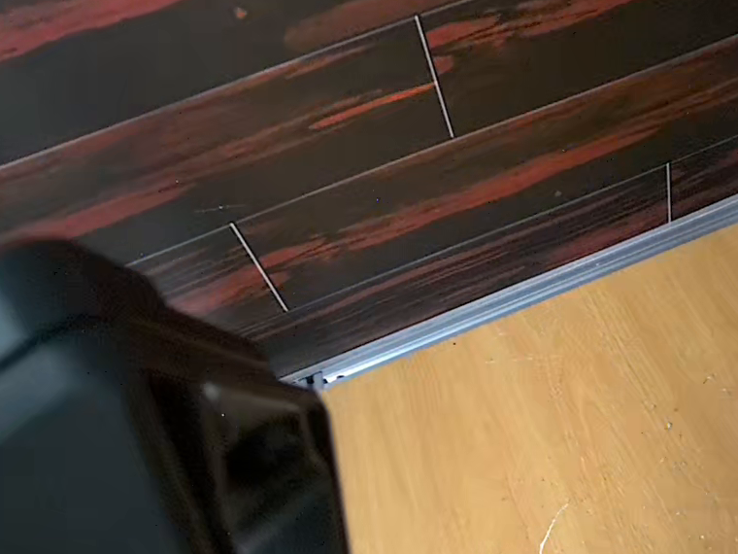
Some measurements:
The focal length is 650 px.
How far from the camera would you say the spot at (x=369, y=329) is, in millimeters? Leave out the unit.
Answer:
795
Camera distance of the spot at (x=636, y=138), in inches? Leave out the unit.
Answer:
26.9
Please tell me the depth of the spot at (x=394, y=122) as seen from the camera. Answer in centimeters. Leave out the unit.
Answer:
65.8
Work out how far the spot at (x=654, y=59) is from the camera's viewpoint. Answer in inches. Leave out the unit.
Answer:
25.1
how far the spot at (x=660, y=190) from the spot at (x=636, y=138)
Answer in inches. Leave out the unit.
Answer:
3.1
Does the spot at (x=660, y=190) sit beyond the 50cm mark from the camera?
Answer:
Yes
